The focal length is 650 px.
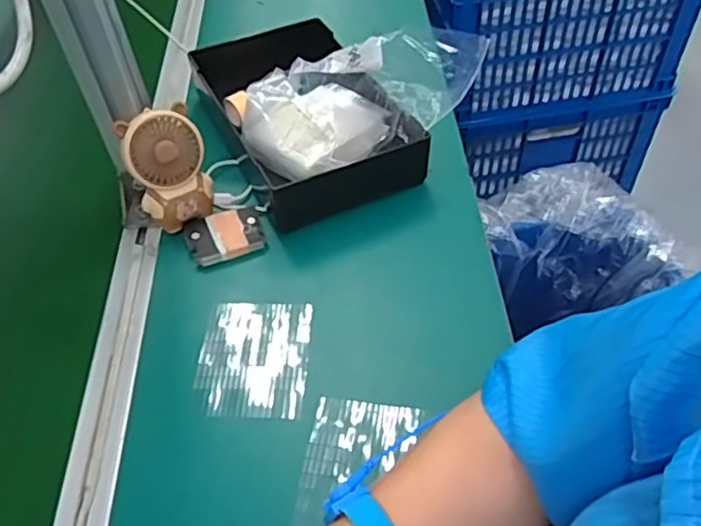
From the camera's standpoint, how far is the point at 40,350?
70.1 cm

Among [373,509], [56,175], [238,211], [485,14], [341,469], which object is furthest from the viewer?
[485,14]

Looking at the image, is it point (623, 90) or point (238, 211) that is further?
point (623, 90)

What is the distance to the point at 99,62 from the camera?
0.531 meters

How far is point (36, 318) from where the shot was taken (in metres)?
0.702

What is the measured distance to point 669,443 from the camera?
0.930 ft

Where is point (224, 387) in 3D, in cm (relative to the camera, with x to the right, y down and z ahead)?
(-9.7, 9.6, 50.1)

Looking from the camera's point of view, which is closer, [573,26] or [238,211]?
[238,211]

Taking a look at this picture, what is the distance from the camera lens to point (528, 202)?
2.621 feet

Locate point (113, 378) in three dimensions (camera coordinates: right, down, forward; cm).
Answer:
(-18.8, 9.2, 51.6)

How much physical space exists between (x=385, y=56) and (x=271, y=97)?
0.405 ft

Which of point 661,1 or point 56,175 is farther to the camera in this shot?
point 661,1

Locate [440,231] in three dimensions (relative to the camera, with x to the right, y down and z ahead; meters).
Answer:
(0.085, -0.029, 0.614)

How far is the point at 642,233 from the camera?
0.771 m

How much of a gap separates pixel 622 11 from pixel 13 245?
1014 mm

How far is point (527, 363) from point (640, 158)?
43.94 inches

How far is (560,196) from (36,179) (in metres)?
0.590

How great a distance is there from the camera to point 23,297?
0.699m

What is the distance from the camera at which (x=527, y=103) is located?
4.013 feet

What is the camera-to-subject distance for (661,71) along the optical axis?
1200 millimetres

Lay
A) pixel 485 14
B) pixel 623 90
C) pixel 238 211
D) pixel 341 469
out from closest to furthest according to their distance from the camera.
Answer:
pixel 341 469, pixel 238 211, pixel 485 14, pixel 623 90

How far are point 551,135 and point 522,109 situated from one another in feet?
0.343

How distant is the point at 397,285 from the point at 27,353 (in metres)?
0.413
